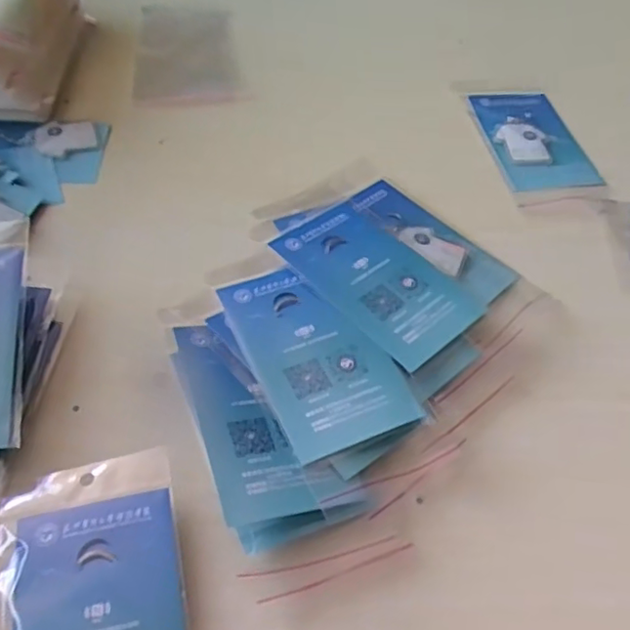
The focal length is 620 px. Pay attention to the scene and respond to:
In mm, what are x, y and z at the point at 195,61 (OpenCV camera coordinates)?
(-124, -263, 633)

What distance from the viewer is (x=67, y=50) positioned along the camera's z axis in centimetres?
60.2

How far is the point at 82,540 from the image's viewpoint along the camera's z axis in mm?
310

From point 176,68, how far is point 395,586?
52.8 cm

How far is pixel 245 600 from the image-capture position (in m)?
0.294

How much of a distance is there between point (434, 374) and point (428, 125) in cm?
28.5

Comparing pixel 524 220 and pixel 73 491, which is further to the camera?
pixel 524 220

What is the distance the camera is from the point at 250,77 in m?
0.617

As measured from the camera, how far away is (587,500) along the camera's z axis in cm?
36.1

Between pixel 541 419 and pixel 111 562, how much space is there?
0.264 meters

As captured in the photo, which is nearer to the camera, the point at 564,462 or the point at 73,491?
the point at 73,491

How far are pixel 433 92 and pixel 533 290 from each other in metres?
0.245

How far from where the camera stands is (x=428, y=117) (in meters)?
0.582

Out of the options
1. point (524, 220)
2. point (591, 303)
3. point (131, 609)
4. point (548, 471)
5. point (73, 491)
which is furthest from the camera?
point (524, 220)

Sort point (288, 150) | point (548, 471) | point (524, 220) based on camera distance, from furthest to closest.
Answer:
point (288, 150) → point (524, 220) → point (548, 471)

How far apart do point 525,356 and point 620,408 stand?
0.066 m

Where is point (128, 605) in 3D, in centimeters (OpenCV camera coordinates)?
(-9.1, 14.1, 29.4)

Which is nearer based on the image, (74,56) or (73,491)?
(73,491)

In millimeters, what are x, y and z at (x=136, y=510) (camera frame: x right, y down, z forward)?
(-94, 103, 320)

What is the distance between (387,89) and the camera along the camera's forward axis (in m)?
0.604

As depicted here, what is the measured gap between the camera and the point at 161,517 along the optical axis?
319 mm

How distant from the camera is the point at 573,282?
0.459 meters

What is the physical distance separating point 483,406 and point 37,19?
514 mm
